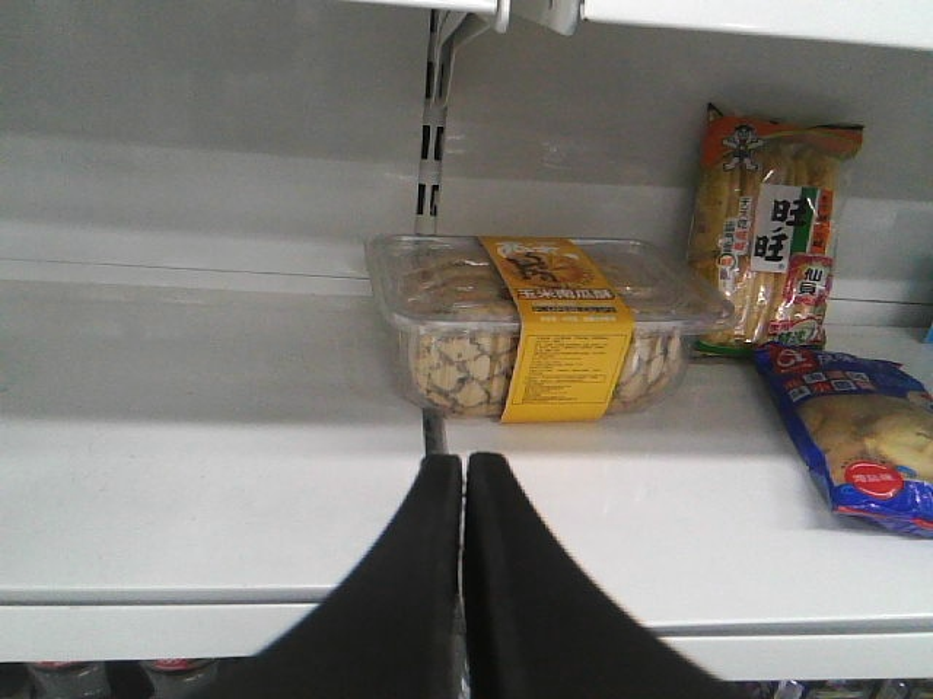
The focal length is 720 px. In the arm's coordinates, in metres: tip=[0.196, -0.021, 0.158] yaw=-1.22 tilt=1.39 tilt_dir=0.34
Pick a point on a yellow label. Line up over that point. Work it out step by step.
Yellow label: pixel (578, 324)
Spot straight below the gripper: below the image
Offset right in the image: about 0.086 m
Offset up in the image: about 0.303 m
Image right, in the arm's axes = (cos(yaw), sin(yaw)) = (cos(-1.22), sin(-1.22)) = (0.344, -0.939)
Image up, in the arm's axes = (-sin(yaw), cos(yaw)) = (0.939, 0.344)
Move = offset right * image right + offset up * image up = 0.086 * (0.344, -0.939) + 0.303 * (0.939, 0.344) = (0.314, 0.023) m
Target = tip + move = (0.196, -0.021) + (0.314, 0.023) = (0.510, 0.002) m
Distance to move = sqrt(0.314^2 + 0.023^2) = 0.315 m
Lined up to begin with (within 0.02 m)? 0.315 >= 0.02, so no
